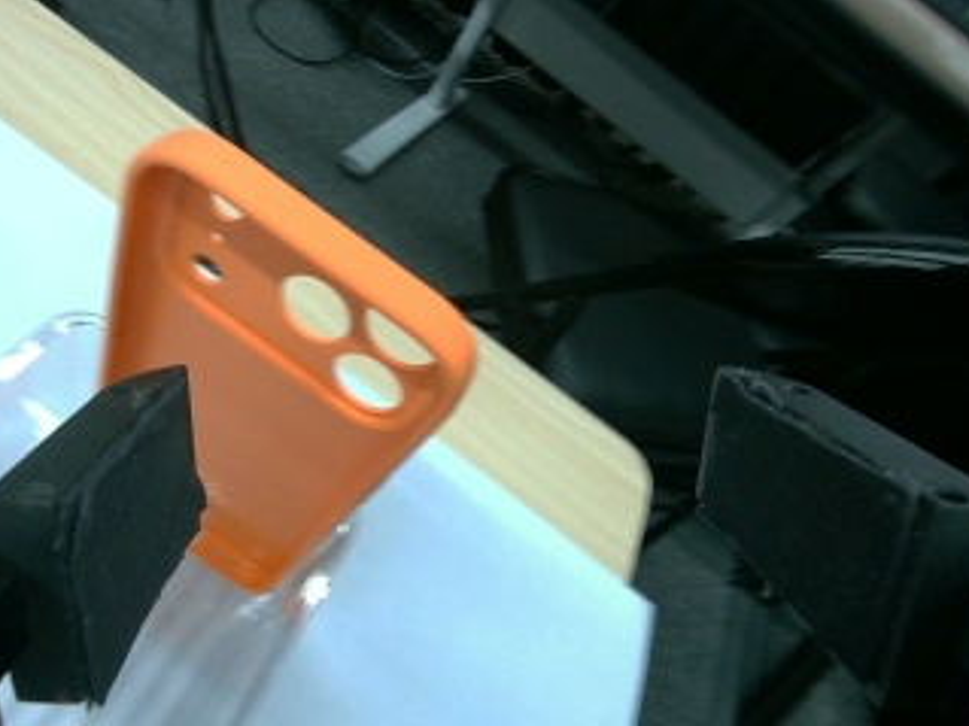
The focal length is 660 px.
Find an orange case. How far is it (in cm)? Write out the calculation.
Position in the image: (326, 350)
Edges: (116, 270), (384, 476)
Apparent size = √((384 - 116)² + (476 - 270)²) = 338 px
Actual size ≈ 7.4 cm
Distance from the camera = focal length × actual size / apparent size = 660 × 7.4 / 338 = 14.4 cm
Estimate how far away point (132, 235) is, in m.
0.135
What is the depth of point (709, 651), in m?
1.190
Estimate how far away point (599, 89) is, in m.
1.419
